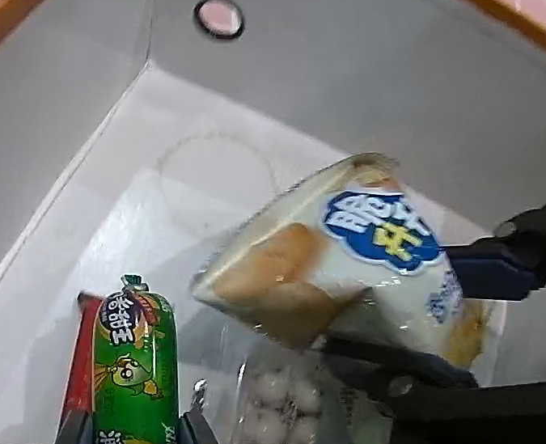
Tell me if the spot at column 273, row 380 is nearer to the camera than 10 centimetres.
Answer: no
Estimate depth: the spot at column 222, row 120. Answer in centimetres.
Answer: The camera sees the spot at column 222, row 120 at a depth of 28.0 centimetres.
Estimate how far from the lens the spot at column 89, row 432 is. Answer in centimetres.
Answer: The spot at column 89, row 432 lies at roughly 12.2 centimetres from the camera.
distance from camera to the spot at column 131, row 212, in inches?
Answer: From the viewpoint of this photo, the spot at column 131, row 212 is 9.5 inches away.
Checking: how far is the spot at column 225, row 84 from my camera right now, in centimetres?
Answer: The distance between the lens and the spot at column 225, row 84 is 28.1 centimetres.
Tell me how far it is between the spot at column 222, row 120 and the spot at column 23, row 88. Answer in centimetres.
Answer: Straight-line distance, the spot at column 222, row 120 to the spot at column 23, row 88: 12.2 centimetres.
